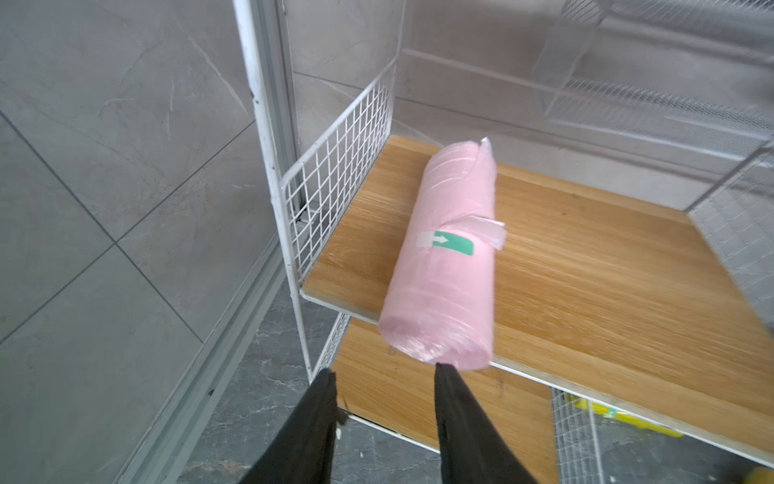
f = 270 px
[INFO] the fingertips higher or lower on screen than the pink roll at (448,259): Lower
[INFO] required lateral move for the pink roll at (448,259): Right
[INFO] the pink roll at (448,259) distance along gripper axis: 46 mm
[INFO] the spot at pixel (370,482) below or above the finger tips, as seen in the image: Below
